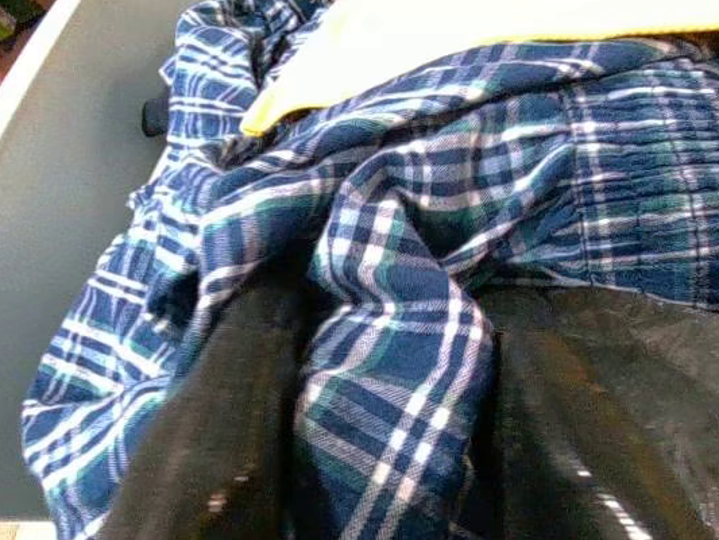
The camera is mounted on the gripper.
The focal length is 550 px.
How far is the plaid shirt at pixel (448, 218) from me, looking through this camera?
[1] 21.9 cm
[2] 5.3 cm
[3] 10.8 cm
3
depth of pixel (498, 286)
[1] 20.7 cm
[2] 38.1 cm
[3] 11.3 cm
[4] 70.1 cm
3
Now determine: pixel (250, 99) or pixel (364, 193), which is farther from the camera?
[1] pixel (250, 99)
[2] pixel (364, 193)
1
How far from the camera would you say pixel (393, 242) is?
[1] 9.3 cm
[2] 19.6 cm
1
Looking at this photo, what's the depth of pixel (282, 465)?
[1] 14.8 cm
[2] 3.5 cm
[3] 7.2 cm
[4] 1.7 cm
3
